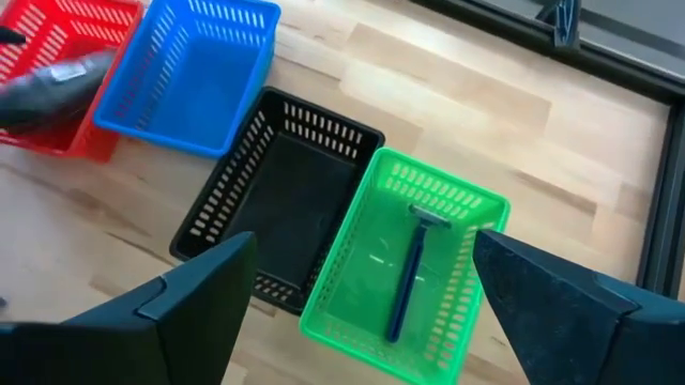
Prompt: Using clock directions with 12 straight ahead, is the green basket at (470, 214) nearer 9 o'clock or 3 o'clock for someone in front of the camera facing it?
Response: 9 o'clock

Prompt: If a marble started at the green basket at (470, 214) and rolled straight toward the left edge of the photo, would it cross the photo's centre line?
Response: yes

